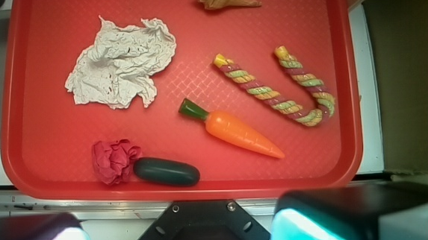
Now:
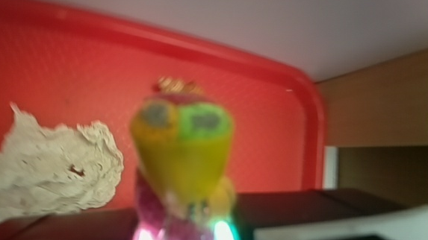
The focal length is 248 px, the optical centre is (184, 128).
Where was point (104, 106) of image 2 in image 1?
[156, 8]
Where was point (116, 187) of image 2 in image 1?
[171, 57]
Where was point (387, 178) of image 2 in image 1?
[408, 15]
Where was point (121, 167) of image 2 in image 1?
[174, 44]
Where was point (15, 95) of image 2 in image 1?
[97, 12]
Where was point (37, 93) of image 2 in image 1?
[111, 7]
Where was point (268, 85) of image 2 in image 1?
out of view
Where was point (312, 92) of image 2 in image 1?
out of view
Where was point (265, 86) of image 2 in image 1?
out of view
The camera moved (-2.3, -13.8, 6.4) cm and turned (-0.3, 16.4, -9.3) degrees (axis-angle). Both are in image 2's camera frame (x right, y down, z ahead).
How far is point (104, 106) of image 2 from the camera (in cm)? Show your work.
Match in image 1: (156, 8)
Lens distortion: small
With the camera's turn undone = (156, 8) rotated by (0.3, -16.4, 9.3) degrees = (102, -11)
Parallax in y = -11 - 106 = -117 px
Pixels from centre = -11 - 128 = -139 px
Depth = (focal length * move down - pixels from centre * move ahead) / parallax = (248 * (-13.8) - (-139) * 6.4) / (-117) = (-3422.4 - (-889.6)) / (-117) = -2532.8 / (-117) = 21.6 cm
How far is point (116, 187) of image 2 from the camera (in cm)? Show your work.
Match in image 1: (171, 57)
Lens distortion: small
With the camera's turn undone = (171, 57) rotated by (0.3, -16.4, 9.3) degrees = (110, 45)
Parallax in y = 45 - 187 = -142 px
Pixels from centre = 45 - 128 = -83 px
Depth = (focal length * move down - pixels from centre * move ahead) / parallax = (248 * (-13.8) - (-83) * 6.4) / (-142) = (-3422.4 - (-531.2)) / (-142) = -2891.2 / (-142) = 20.4 cm
